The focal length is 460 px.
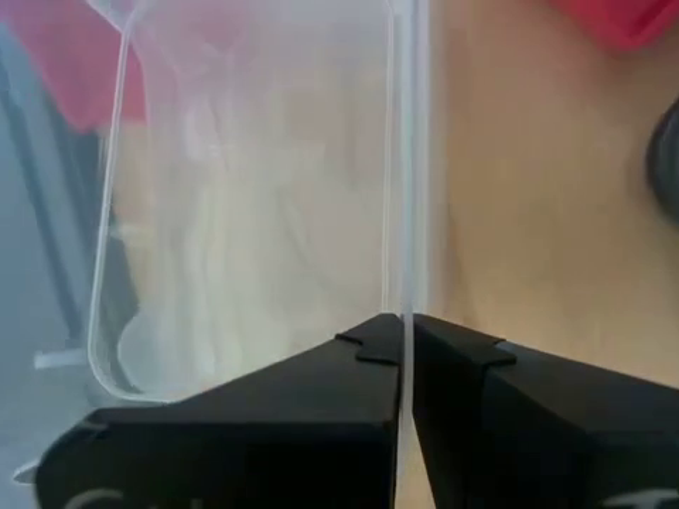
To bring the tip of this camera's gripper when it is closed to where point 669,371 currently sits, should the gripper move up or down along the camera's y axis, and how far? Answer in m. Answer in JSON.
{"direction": "down", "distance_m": 0.036}

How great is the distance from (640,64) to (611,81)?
1.3 centimetres

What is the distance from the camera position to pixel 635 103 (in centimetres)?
20.8

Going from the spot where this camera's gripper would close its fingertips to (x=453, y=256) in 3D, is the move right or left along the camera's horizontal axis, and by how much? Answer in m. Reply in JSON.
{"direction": "right", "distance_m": 0.047}

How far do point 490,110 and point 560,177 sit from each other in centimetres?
5.0

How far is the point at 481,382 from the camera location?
61 mm

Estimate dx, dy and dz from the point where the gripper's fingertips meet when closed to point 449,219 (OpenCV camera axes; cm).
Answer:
(4.5, -3.9, 14.2)

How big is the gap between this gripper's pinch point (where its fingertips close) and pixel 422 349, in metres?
0.02

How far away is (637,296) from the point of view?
21.7 cm

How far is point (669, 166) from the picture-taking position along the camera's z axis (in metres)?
0.19

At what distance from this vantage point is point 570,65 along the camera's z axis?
0.22 m

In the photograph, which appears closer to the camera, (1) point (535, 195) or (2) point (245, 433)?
(2) point (245, 433)

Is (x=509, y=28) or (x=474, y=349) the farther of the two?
(x=509, y=28)

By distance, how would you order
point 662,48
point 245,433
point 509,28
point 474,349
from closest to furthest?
point 245,433 → point 474,349 → point 662,48 → point 509,28

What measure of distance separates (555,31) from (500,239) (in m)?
0.11

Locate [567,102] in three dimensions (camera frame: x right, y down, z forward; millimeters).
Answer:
(113, -75, 219)

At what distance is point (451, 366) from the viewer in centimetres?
7.3

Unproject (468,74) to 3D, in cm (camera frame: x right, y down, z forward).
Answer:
(6.8, -9.5, 23.7)

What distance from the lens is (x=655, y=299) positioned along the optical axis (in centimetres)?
21.4

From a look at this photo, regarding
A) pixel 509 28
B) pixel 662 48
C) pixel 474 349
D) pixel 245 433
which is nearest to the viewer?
pixel 245 433

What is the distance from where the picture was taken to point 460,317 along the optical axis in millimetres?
252

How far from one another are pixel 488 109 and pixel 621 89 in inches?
2.42

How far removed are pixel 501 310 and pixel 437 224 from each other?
0.06m

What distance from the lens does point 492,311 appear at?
0.25 m

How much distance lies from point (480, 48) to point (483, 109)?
0.101 ft

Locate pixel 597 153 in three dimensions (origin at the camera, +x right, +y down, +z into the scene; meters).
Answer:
(0.127, -0.050, 0.218)
